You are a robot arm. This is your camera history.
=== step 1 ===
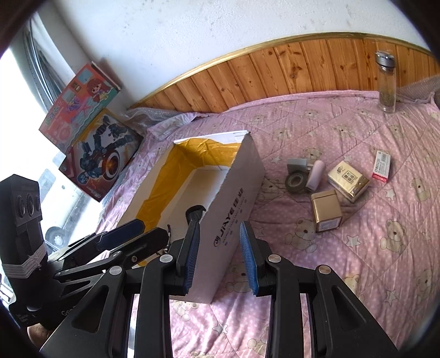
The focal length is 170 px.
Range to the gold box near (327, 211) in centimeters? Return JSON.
{"answer_cm": 21.4}

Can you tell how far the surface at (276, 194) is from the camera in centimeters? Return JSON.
{"answer_cm": 33.0}

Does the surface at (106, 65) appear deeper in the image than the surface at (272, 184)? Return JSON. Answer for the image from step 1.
{"answer": true}

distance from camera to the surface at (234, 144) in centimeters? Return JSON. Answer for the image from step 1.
{"answer_cm": 35.1}

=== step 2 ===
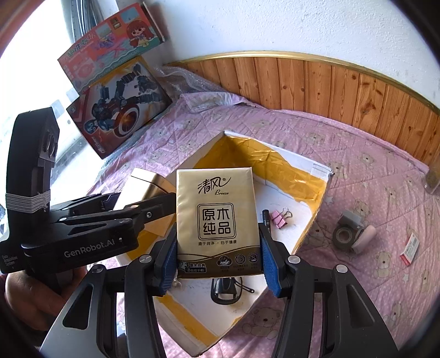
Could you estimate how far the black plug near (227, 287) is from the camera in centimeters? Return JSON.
{"answer_cm": 23.1}

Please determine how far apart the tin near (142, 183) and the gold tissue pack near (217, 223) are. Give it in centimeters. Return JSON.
{"answer_cm": 8.3}

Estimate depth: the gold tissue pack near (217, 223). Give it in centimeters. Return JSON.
{"answer_cm": 9.9}

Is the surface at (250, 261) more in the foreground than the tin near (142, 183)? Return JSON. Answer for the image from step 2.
{"answer": true}

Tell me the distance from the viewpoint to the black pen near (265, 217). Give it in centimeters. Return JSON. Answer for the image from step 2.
{"answer_cm": 31.2}

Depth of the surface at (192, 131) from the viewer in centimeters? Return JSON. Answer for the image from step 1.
{"answer_cm": 71.2}

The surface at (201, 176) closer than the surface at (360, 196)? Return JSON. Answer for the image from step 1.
{"answer": false}

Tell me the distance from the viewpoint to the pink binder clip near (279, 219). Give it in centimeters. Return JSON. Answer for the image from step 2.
{"answer_cm": 30.3}

